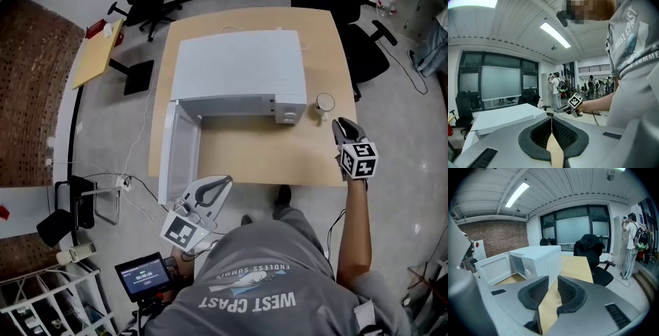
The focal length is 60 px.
### How far apart are the white microwave @ x=504, y=119 and point x=501, y=97 in real space, point to point?
Around 2.46 m

### which of point x=501, y=97 and the white microwave @ x=504, y=119 does the camera see from farther away
Point x=501, y=97

### If you measured straight from point x=568, y=58 to point x=545, y=62 with a ruler, what would you get?
Around 1.40 m

### From where this photo was taken, how far away is point x=511, y=83?
Around 2.20 m

### Give me the depth of point x=534, y=72.
Around 3.09 m

### How far is point x=545, y=62 from me, looking through this camera?
Around 3.36 m

